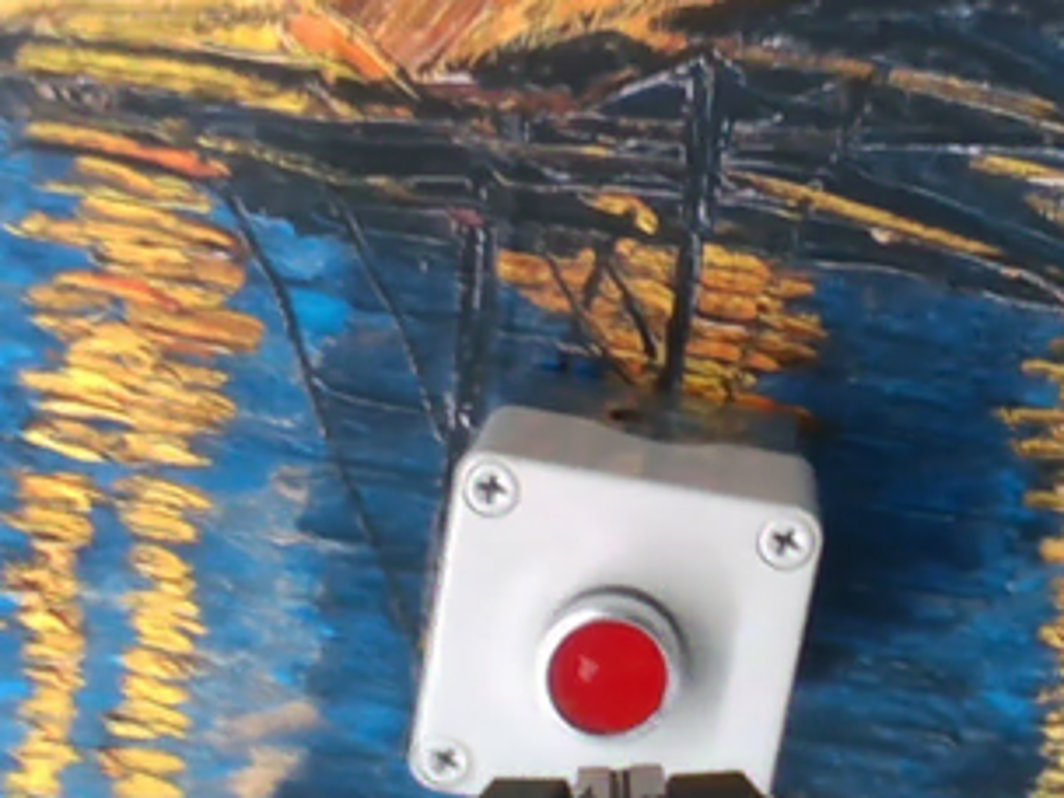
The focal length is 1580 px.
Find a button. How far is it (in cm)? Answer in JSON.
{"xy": [607, 659], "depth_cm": 30.9}
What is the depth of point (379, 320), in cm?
39.5
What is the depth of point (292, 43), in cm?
38.1
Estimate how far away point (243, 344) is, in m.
0.398
